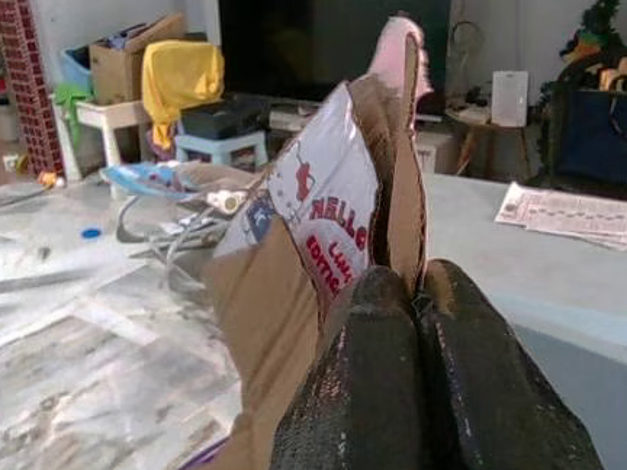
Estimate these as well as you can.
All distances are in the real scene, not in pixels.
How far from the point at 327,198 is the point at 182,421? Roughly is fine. Approx. 49 inches
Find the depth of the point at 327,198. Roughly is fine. Approx. 6 inches
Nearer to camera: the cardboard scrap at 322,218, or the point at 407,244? The point at 407,244
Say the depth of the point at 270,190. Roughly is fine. Approx. 7 inches
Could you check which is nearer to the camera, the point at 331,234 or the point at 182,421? The point at 331,234
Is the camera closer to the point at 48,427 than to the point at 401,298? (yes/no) No
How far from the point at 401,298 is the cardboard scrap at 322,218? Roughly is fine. Approx. 3 inches
